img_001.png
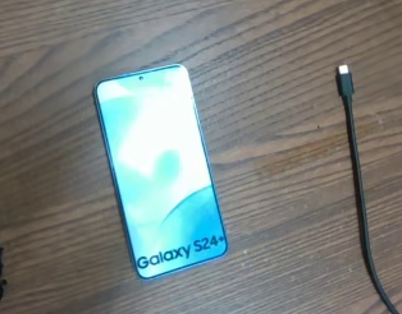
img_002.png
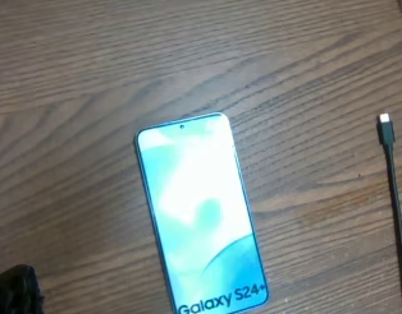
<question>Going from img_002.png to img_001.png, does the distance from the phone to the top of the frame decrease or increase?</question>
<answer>decrease</answer>
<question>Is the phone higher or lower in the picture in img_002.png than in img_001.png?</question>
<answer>lower</answer>
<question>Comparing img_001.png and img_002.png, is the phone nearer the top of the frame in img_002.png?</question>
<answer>no</answer>
